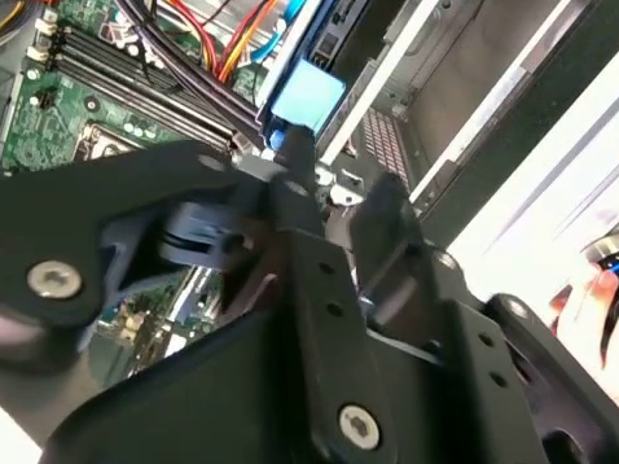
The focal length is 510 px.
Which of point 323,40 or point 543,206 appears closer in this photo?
point 323,40

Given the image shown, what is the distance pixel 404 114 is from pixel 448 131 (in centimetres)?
9.9

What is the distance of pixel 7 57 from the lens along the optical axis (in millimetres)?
361

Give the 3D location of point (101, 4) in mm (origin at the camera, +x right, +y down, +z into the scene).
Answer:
(-138, -150, 329)

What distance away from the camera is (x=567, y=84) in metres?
0.190

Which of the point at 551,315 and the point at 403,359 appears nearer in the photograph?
the point at 403,359

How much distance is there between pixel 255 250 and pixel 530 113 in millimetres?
137

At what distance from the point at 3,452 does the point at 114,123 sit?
349mm

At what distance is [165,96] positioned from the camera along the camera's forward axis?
36.0cm

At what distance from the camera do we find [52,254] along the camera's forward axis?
0.073 m

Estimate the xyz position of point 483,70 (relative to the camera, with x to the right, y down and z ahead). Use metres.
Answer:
(0.093, -0.086, 0.270)

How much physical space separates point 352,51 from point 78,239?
6.22 inches

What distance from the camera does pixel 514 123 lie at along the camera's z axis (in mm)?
199

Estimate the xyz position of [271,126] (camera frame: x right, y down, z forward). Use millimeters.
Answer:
(-17, -46, 222)

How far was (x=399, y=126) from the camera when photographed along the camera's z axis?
0.350m

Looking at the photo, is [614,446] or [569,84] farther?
[569,84]

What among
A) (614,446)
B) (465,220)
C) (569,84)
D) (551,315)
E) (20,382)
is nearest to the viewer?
(20,382)

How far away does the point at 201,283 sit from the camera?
36.4cm

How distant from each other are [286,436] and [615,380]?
44.2cm

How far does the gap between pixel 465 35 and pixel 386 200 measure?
0.736 ft

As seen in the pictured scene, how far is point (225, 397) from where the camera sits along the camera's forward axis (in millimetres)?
70

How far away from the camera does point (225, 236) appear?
11.6 centimetres

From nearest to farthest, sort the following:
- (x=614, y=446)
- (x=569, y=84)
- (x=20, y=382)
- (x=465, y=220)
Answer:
(x=20, y=382), (x=614, y=446), (x=569, y=84), (x=465, y=220)
